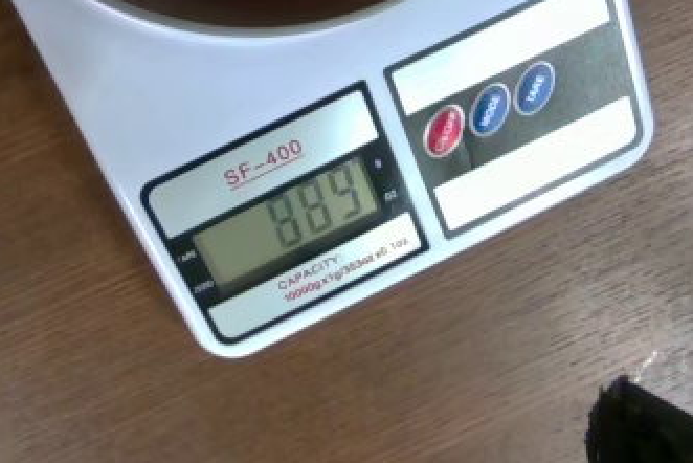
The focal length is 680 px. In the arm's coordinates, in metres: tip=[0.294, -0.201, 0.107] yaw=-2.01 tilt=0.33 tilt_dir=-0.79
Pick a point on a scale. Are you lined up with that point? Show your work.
Scale: at (321, 158)
Spot straight below the gripper: (239, 242)
Error right in the picture ≈ 0.023 m
Error up in the picture ≈ 0.024 m
Picture right, in the arm's axes = (cos(yaw), sin(yaw)) = (cos(-2.01), sin(-2.01)) = (-0.425, -0.905)
Picture up, in the arm's axes = (-sin(yaw), cos(yaw)) = (0.905, -0.425)
Move = error right × picture right + error up × picture up = 0.023 × (-0.425, -0.905) + 0.024 × (0.905, -0.425) = (0.012, -0.031) m
Goal = tip + move = (0.294, -0.201) + (0.012, -0.031) = (0.306, -0.232) m
Length of the move = √(0.012² + (-0.031)²) = 0.033 m
Lined up (within 0.02 m)? 0.033 ≥ 0.02, so no
